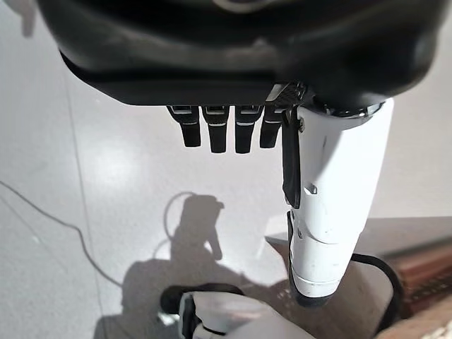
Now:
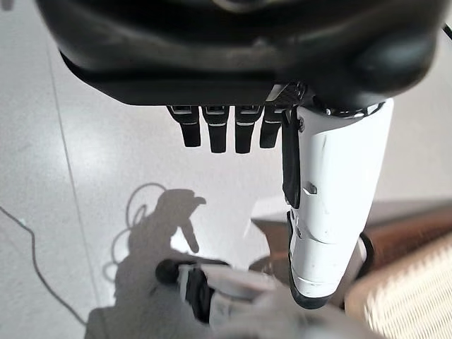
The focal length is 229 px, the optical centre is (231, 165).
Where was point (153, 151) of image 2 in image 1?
[163, 166]
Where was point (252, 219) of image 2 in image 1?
[266, 238]
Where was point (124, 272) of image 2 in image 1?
[131, 296]
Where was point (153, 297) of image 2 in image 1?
[160, 322]
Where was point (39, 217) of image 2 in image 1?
[51, 235]
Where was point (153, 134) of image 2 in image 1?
[163, 149]
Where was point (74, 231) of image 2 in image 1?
[83, 249]
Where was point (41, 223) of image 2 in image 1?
[52, 241]
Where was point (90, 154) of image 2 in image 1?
[102, 171]
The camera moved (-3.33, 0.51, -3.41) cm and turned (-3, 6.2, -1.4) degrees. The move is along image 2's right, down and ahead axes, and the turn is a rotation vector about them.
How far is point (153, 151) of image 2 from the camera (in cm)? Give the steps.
Same point in image 1: (163, 166)
Lens distortion: small
Without the rotation = (163, 166) rotated by (3, -6.2, 1.4) degrees = (135, 152)
Parallax in x = 135 - 153 = -18 px
Pixels from centre = 135 - 231 = -96 px
Depth = (focal length · move right - pixels from centre · move ahead) / parallax = (229 · (-3.33) - (-96) · (-3.41)) / (-18) = (-762.57 - 327.36) / (-18) = -1089.93 / (-18) = 60.6 cm
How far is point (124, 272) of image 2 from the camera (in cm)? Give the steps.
Same point in image 1: (131, 296)
Lens distortion: small
Without the rotation = (131, 296) rotated by (3, -6.2, 1.4) degrees = (100, 284)
Parallax in x = 100 - 124 = -24 px
Pixels from centre = 100 - 231 = -131 px
Depth = (focal length · move right - pixels from centre · move ahead) / parallax = (229 · (-3.33) - (-131) · (-3.41)) / (-24) = (-762.57 - 446.71) / (-24) = -1209.28 / (-24) = 50.4 cm
